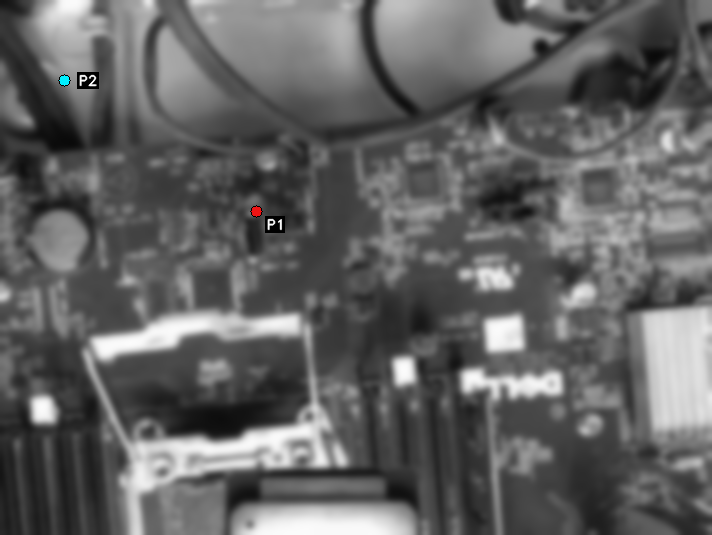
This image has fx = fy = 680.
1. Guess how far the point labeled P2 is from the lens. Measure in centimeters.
24.2cm
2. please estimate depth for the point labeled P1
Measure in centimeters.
22.8cm
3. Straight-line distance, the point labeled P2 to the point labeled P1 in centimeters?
8.9cm
